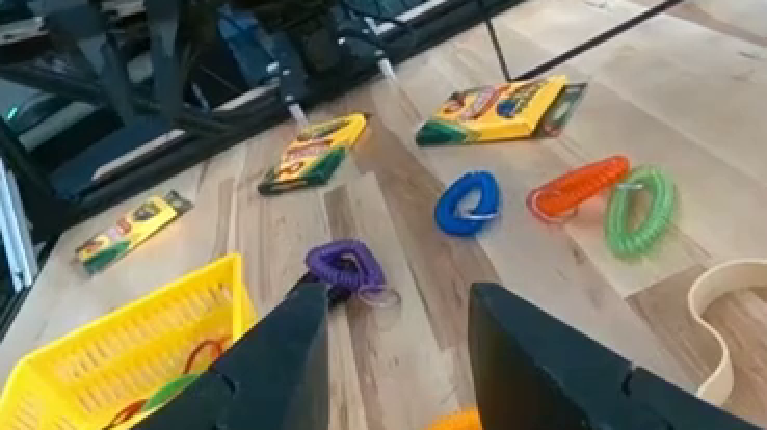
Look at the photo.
### If air were blown at the orange coil at <585, 181> from the photo's middle outward, which way would the orange coil at <585, 181> be pushed, left or right?
Right

### Going left to right through the image, is the blue coil at <460, 223> the first of the blue coil at <460, 223> and the green coil at <630, 244> you would count?
Yes

### If you stood in front of the camera, facing it, which way, left or right, would you turn your head to look straight at the green coil at <630, 244>?
Left

### Reading the picture like a line of English text, which of the blue coil at <460, 223> or the orange coil at <585, 181> would you reach last?
The orange coil

